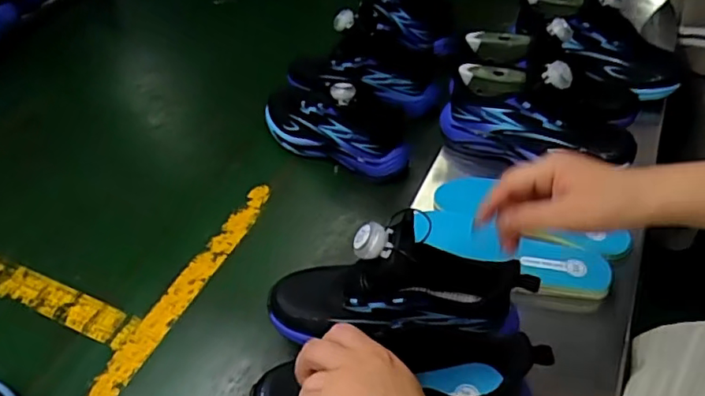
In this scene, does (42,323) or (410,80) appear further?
(410,80)

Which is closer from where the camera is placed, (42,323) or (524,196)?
(524,196)

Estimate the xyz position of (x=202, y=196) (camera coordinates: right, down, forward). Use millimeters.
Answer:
(-184, -1, 691)

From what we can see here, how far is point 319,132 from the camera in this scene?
2.214 ft

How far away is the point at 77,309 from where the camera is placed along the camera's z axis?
56.8 cm

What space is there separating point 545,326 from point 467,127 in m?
0.24

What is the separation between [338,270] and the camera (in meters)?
0.51

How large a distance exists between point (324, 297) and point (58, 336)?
0.28m

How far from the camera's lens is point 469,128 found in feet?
2.15

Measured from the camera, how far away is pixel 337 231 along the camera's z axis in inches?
24.84

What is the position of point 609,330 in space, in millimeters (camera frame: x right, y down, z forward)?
(240, 124, 527)

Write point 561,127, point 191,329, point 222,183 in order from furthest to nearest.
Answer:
point 222,183 → point 561,127 → point 191,329

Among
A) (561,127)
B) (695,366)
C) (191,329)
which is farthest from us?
(561,127)

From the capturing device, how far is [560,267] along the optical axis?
1.760ft

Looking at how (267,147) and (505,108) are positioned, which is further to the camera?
(267,147)

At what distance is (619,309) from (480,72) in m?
0.29

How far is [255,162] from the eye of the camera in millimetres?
706

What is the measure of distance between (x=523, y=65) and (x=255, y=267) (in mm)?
384

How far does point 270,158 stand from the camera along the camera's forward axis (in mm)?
713

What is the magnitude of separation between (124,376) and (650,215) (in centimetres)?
45.6

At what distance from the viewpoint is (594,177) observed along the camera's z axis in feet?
1.23

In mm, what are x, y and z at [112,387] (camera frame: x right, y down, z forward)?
(-216, 171, 508)

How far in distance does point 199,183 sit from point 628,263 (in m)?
0.48
